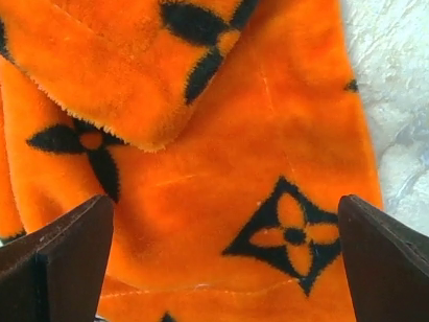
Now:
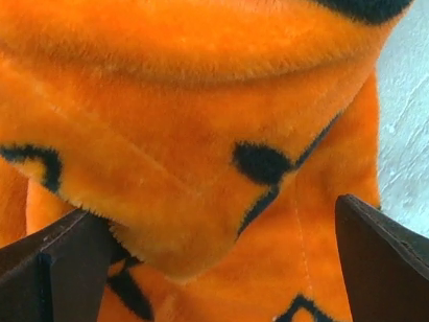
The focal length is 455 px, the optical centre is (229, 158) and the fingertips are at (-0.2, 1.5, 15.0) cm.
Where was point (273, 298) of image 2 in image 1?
[255, 180]
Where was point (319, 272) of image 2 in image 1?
[298, 153]
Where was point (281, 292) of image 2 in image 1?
[262, 173]
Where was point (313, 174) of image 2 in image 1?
[274, 46]
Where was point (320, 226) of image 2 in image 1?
[292, 104]
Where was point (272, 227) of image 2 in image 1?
[241, 102]
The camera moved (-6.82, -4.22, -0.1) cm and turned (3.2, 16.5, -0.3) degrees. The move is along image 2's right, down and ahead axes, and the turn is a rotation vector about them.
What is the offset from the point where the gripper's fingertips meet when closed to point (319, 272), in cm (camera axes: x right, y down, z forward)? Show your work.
Match in image 1: (298, 153)
Lens distortion: small
With the camera's turn undone = (298, 153) rotated by (-3.2, -16.5, 0.3) degrees = (166, 179)
Parallax in x = 166 − 319 = -153 px
Pixels from centre = 166 − 229 = -63 px
Depth = (focal length × move right − pixels from centre × move ahead) / parallax = (455 × (-6.82) − (-63) × (-0.1)) / (-153) = (-3103.1 − 6.3) / (-153) = -3109.4 / (-153) = 20.3 cm
Right of the camera = (x − centre x) × depth / focal length = (319 − 229) × 20.3 / 455 = 4.0 cm
Down from the camera = (y − centre y) × depth / focal length = (272 − 158) × 20.3 / 455 = 5.1 cm
Offset = (right, down, depth) − fingertips = (4.0, 5.1, 20.3) − (-0.2, 1.5, 15.0) = (4.2, 3.6, 5.3) cm
Between the fingers? no
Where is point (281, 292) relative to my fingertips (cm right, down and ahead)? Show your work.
Match in image 1: (262, 173)
Lens distortion: small
With the camera's turn undone = (262, 173) rotated by (-3.2, -16.5, 0.3) degrees = (129, 199)
Parallax in x = 129 − 281 = -152 px
Pixels from centre = 129 − 229 = -100 px
Depth = (focal length × move right − pixels from centre × move ahead) / parallax = (455 × (-6.82) − (-100) × (-0.1)) / (-152) = (-3103.1 − 10) / (-152) = -3113.1 / (-152) = 20.5 cm
Right of the camera = (x − centre x) × depth / focal length = (281 − 229) × 20.5 / 455 = 2.3 cm
Down from the camera = (y − centre y) × depth / focal length = (292 − 158) × 20.5 / 455 = 6.0 cm
Offset = (right, down, depth) − fingertips = (2.3, 6.0, 20.5) − (-0.2, 1.5, 15.0) = (2.5, 4.5, 5.5) cm
Between the fingers? no
